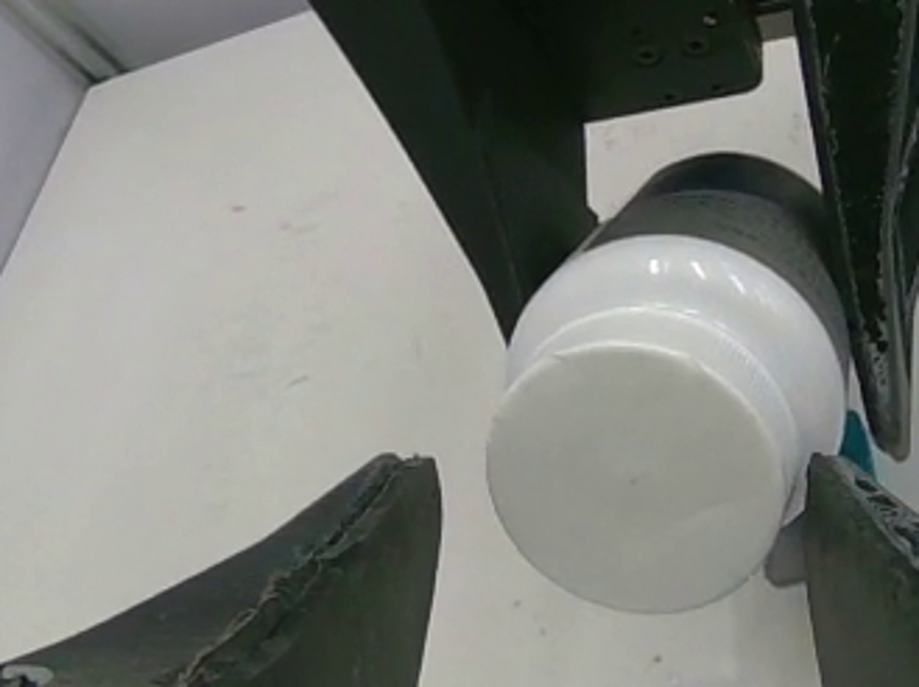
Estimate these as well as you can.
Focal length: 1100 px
the bottle located at (x=674, y=395) sideways correction - right 0.7 cm
